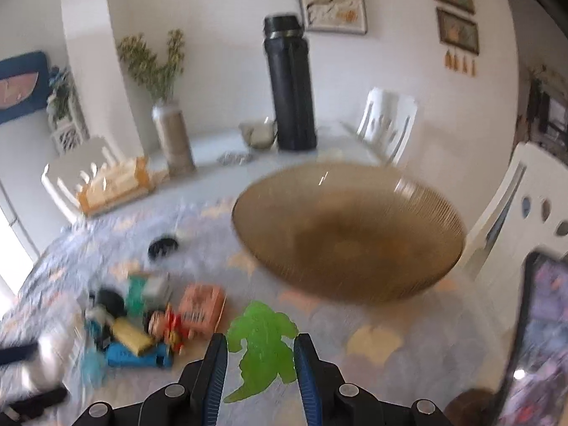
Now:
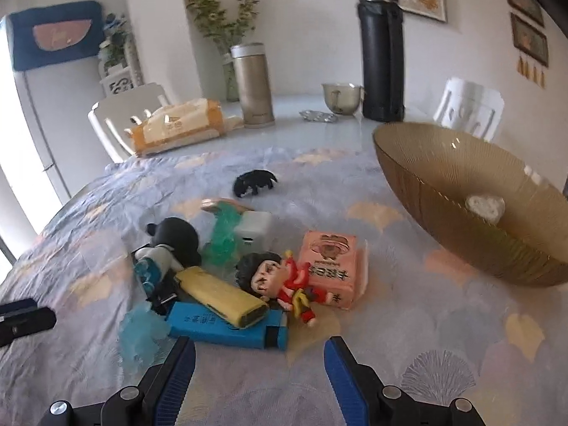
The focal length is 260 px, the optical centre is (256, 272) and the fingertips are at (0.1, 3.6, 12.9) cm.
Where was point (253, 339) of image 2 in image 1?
[152, 364]
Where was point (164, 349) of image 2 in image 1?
[107, 374]
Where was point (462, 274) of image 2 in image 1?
[313, 302]
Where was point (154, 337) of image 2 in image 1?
[100, 367]
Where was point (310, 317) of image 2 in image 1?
[179, 348]
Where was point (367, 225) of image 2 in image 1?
[240, 272]
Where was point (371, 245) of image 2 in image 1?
[238, 288]
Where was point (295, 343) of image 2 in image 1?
[177, 364]
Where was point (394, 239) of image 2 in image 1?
[258, 281]
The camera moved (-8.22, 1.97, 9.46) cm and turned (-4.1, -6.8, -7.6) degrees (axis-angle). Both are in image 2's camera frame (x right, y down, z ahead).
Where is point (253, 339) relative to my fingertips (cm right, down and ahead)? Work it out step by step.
Match in image 1: (152, 364)
Lens distortion: too large to triangulate
Estimated depth ≈ 14.7 cm
Right of the camera = (x − centre x) × depth ÷ focal length = (253 − 256) × 14.7 ÷ 260 = -0.2 cm
Down from the camera = (y − centre y) × depth ÷ focal length = (339 − 272) × 14.7 ÷ 260 = 3.8 cm
From the fingertips = (right, down, depth) − fingertips = (-0.2, 3.8, 14.7) − (0.1, 3.6, 12.9) = (-0.3, 0.2, 1.8) cm
Between the fingers? no
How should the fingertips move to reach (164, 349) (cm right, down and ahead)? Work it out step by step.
Match in image 1: (107, 374)
Lens distortion: too large to triangulate
Estimated depth ≈ 16.0 cm
Right of the camera ≈ -6.1 cm
Down from the camera ≈ 5.1 cm
From the fingertips = (right, down, depth) − fingertips = (-6.1, 5.1, 16.0) − (0.1, 3.6, 12.9) = (-6.2, 1.5, 3.1) cm
Between the fingers? no
